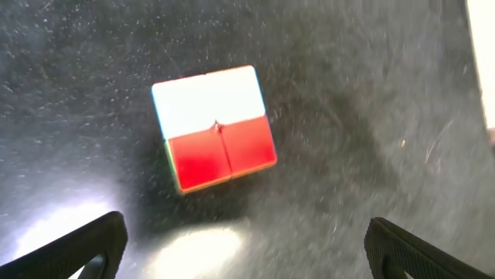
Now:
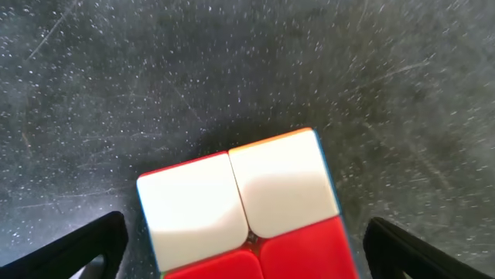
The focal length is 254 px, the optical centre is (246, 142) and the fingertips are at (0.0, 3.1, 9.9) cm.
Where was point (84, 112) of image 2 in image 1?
[90, 55]
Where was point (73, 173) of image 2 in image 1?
[82, 100]
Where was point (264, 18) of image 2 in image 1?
[225, 1]
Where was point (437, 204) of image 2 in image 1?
[333, 137]
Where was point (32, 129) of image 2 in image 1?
[48, 65]
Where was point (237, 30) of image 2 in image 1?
[206, 7]
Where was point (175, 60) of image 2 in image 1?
[160, 23]
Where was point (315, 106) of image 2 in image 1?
[259, 66]
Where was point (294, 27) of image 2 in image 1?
[247, 9]
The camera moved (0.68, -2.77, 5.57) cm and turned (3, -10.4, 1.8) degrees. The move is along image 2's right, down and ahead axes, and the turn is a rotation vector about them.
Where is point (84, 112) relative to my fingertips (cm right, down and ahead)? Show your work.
Same point in image 1: (90, 55)
Lens distortion: small
Without the rotation = (90, 55) rotated by (-3, 10.4, -1.8) degrees = (147, 80)
Disparity in x = 147 − 84 = 63 px
Pixels from centre = 147 − 246 = -99 px
Depth = (focal length × move right − pixels from centre × move ahead) ÷ disparity = (254 × 0.68 − (-99) × 5.57) ÷ 63 = (172.72 − (-551.43)) ÷ 63 = 724.15 ÷ 63 = 11.5 cm
Right of the camera = (x − centre x) × depth ÷ focal length = (84 − 246) × 11.5 ÷ 254 = -7.3 cm
Down from the camera = (y − centre y) × depth ÷ focal length = (112 − 142) × 11.5 ÷ 254 = -1.4 cm
From the fingertips = (right, down, depth) − fingertips = (-7.3, -1.4, 11.5) − (0.0, 3.1, 9.9) = (-7.3, -4.5, 1.6) cm
Would closing now pinch that exact spot? no
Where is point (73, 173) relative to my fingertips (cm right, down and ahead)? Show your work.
Same point in image 1: (82, 100)
Lens distortion: small
Without the rotation = (82, 100) rotated by (-3, 10.4, -1.8) degrees = (141, 121)
Disparity in x = 141 − 73 = 68 px
Pixels from centre = 141 − 246 = -105 px
Depth = (focal length × move right − pixels from centre × move ahead) ÷ disparity = (254 × 0.68 − (-105) × 5.57) ÷ 68 = (172.72 − (-584.85)) ÷ 68 = 757.57 ÷ 68 = 11.1 cm
Right of the camera = (x − centre x) × depth ÷ focal length = (73 − 246) × 11.1 ÷ 254 = -7.6 cm
Down from the camera = (y − centre y) × depth ÷ focal length = (173 − 142) × 11.1 ÷ 254 = 1.4 cm
From the fingertips = (right, down, depth) − fingertips = (-7.6, 1.4, 11.1) − (0.0, 3.1, 9.9) = (-7.6, -1.7, 1.2) cm
Would closing now pinch that exact spot? no
